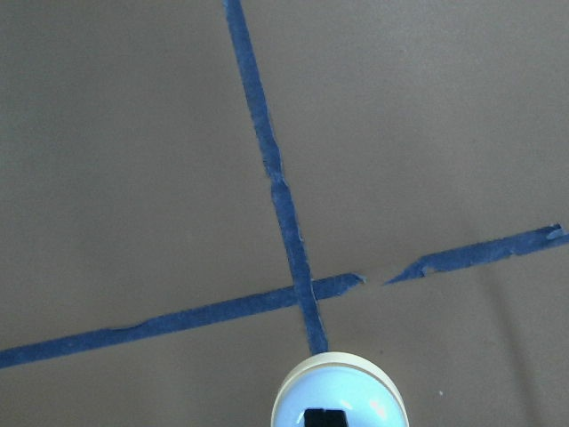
In camera coordinates, the surface at column 143, row 380 has a depth of 0.218 m.
The camera sees the surface at column 382, row 315 at a depth of 0.202 m.
The distance separating the surface at column 382, row 315 and the surface at column 275, row 25 is roughly 0.161 m.
From the viewpoint of this photo, the surface at column 292, row 257 is 0.210 m away.
The estimated depth of the surface at column 138, row 48 from the camera is 0.231 m.
The estimated depth of the surface at column 343, row 246 from the camera is 0.207 m.
